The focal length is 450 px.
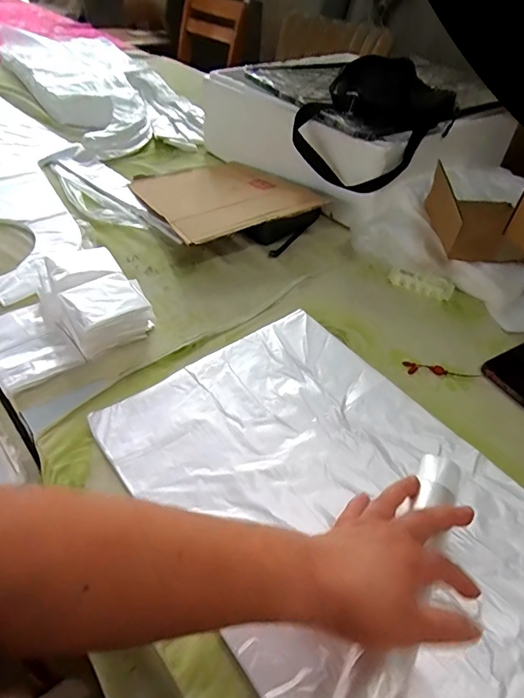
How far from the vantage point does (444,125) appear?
2.368 ft

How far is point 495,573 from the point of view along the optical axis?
1.271 ft

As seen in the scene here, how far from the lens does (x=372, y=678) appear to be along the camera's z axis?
297 millimetres

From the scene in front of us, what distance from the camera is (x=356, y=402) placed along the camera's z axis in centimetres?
50.9

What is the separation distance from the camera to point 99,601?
247mm

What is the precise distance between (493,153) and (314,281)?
531 millimetres

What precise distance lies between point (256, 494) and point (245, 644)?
121mm

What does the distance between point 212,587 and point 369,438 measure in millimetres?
258

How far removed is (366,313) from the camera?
62.8cm

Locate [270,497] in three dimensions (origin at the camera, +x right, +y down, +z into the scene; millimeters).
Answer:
(8, 141, 425)

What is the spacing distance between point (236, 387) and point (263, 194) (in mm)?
396

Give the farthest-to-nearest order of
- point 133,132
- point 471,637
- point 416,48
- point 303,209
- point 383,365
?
point 416,48 → point 133,132 → point 303,209 → point 383,365 → point 471,637

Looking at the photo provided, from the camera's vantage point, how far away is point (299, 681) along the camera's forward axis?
32.9 cm

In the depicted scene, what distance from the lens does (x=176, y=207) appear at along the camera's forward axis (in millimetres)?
735

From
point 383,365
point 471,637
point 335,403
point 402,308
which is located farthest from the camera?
point 402,308

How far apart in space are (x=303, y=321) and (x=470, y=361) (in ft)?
0.71

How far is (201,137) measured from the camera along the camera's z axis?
1030mm

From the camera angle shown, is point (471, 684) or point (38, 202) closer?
point (471, 684)

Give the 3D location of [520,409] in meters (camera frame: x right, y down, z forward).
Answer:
(0.301, 0.071, 0.522)

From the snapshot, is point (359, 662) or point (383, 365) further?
point (383, 365)

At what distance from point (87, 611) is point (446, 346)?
50.1 centimetres

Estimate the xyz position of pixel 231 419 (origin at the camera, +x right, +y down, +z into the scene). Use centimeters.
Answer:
(-3.3, 7.6, 48.5)
